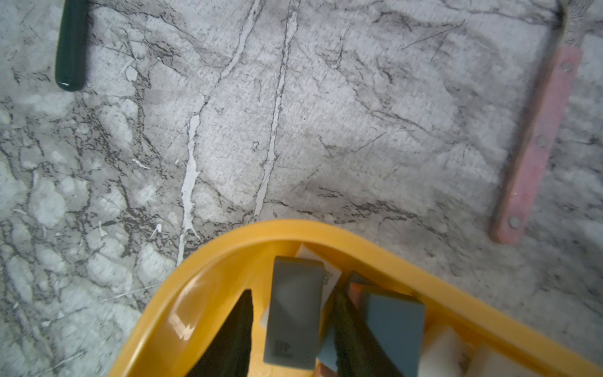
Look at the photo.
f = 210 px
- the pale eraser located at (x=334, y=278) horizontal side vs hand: right
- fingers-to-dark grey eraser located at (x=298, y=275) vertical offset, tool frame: 0.6 cm up
